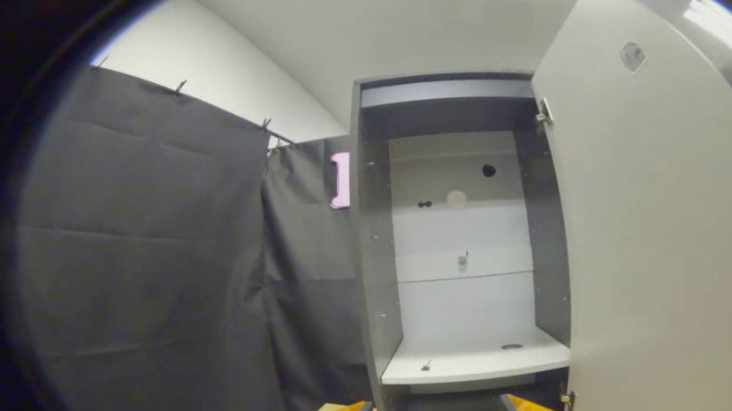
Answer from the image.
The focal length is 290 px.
1. Which one is deeper in the image, the surface at (217, 278) or the grey cabinet at (370, 286)?
Farther: the surface at (217, 278)
2. Guess how far the bare white shelf at (473, 365) is from the lens.
0.397 m, roughly.
3. Which has more distance from the camera: the surface at (249, 123) or the surface at (320, 251)?
Farther: the surface at (249, 123)
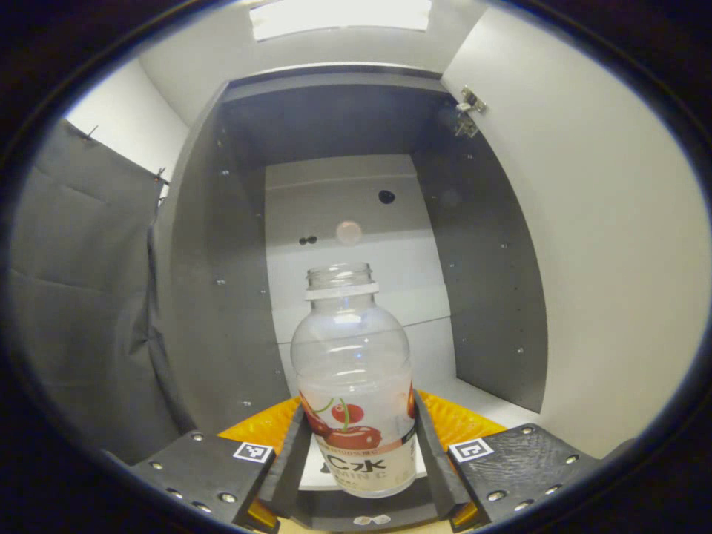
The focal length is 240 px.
4. Guess how far the surface at (381, 449) is from the lens.
0.081 m, roughly.
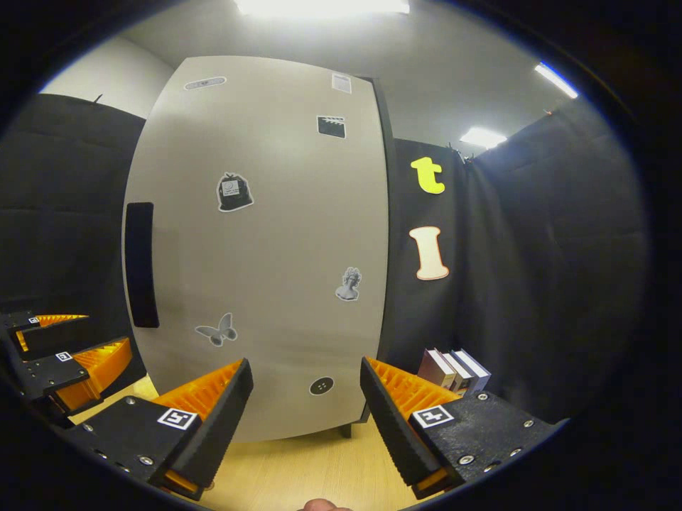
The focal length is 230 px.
5. Guess how far the tall pale cabinet door at (275, 234) is from the lens.
0.245 m, roughly.
